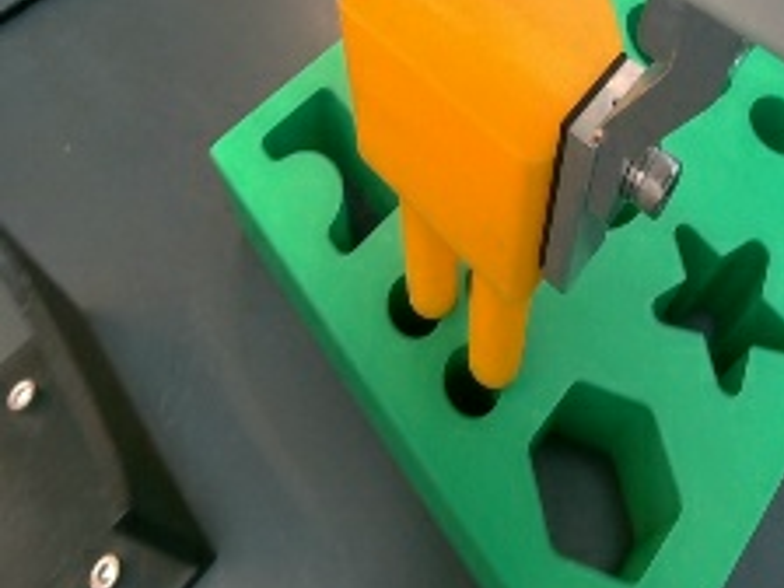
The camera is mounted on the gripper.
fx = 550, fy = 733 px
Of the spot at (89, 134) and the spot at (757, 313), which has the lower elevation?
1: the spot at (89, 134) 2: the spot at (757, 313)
1
